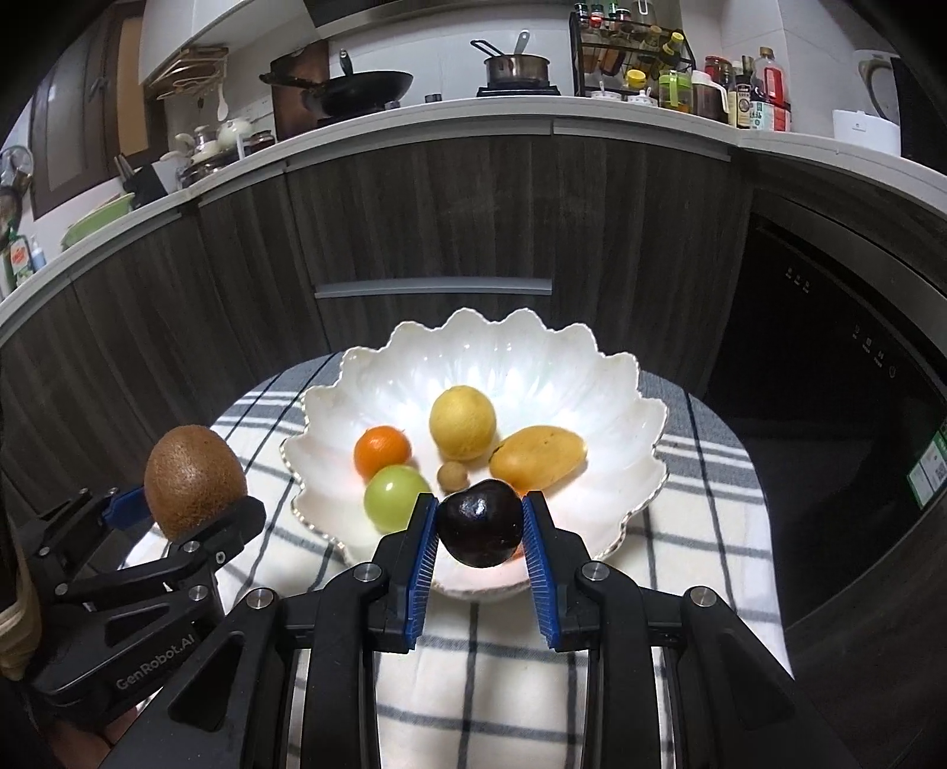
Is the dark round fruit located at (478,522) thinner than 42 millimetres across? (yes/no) yes
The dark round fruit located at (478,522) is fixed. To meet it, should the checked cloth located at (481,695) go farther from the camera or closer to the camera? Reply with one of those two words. closer
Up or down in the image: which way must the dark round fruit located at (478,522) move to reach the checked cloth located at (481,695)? down
